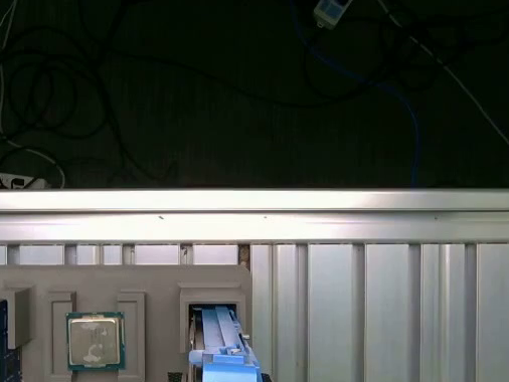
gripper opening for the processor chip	36 millimeters
